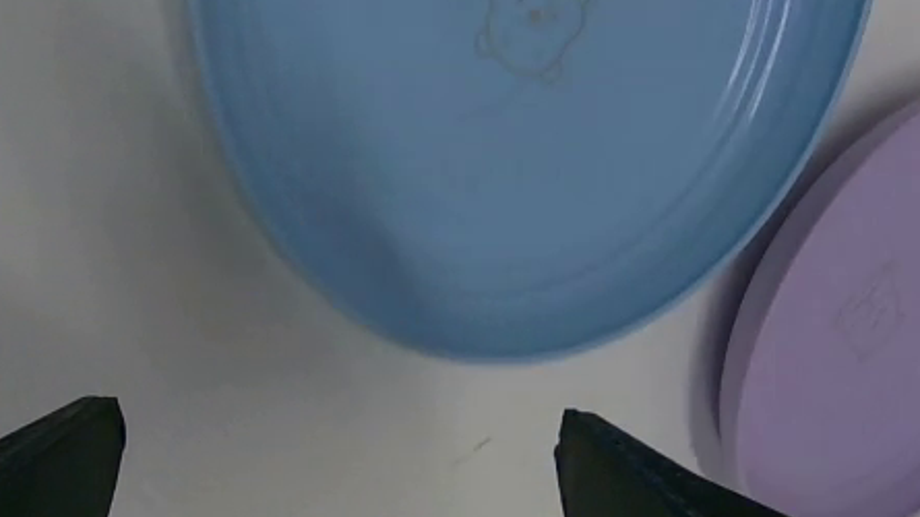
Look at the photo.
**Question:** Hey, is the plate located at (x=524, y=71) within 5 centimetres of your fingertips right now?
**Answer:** no

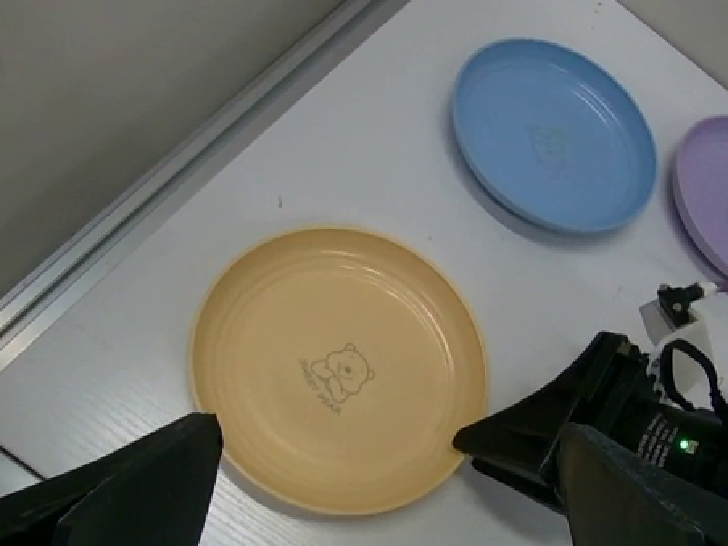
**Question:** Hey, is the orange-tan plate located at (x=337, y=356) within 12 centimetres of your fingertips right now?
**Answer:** no

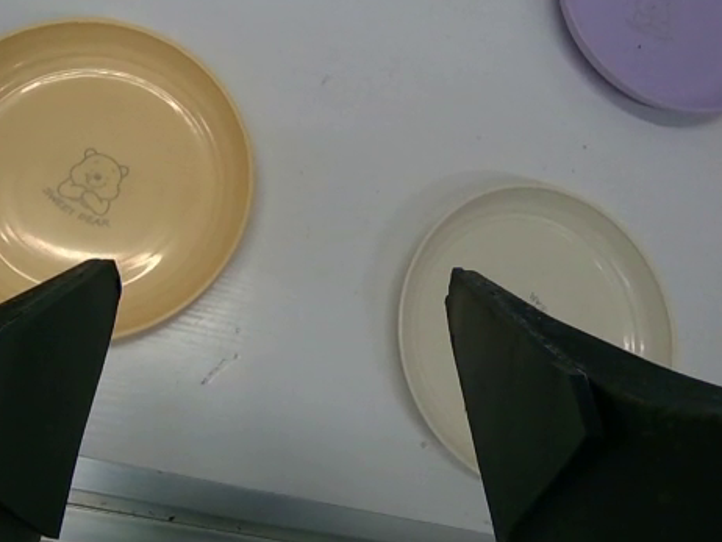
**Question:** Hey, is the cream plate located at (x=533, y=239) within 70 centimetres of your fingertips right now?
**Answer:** yes

